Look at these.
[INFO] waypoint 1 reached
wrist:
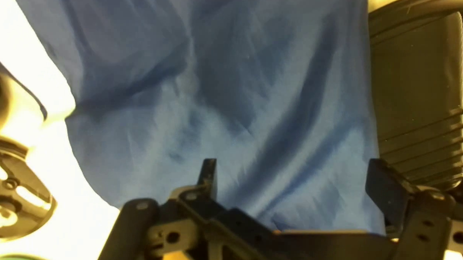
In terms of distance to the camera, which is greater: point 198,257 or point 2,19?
That would be point 2,19.
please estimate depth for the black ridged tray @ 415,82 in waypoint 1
That's 0.236 metres.
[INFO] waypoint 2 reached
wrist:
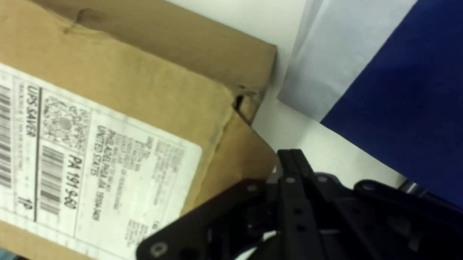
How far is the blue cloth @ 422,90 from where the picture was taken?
The blue cloth @ 422,90 sits about 0.191 metres away.
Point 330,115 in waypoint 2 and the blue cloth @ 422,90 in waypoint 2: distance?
Looks like 0.063 metres.
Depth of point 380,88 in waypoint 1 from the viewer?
Roughly 0.238 metres.
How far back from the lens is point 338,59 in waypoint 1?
It's roughly 0.176 metres from the lens.
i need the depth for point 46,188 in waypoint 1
0.301 metres from the camera.
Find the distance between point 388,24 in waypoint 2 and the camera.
Depth: 0.182 metres.
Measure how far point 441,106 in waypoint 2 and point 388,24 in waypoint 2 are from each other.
That's roughly 0.068 metres.
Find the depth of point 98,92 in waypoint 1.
0.205 metres, roughly.
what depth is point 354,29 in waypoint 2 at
Around 0.190 metres.
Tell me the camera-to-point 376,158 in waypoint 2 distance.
Somewhere near 0.216 metres.
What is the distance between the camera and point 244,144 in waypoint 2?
Approximately 0.125 metres.
